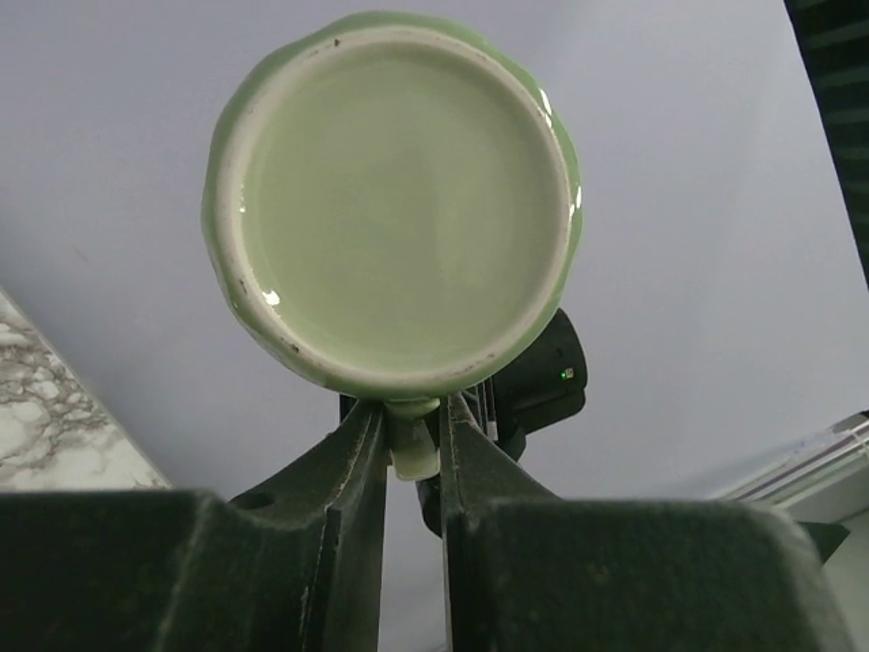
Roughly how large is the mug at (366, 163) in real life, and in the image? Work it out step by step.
True span ≈ 7.6 cm
Opposite edges: (297, 41), (488, 377)
Span in the image = √((488 − 297)² + (377 − 41)²) = 386 px
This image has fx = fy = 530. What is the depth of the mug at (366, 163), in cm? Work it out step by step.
Distance from the camera = focal length × true span ÷ span in the image = 530 × 7.6 ÷ 386 = 10.4 cm
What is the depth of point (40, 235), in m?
0.634
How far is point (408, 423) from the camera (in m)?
0.128
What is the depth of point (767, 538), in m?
0.033
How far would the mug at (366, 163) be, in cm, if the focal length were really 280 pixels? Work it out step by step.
Distance from the camera = focal length × true span ÷ span in the image = 280 × 7.6 ÷ 386 = 5.5 cm
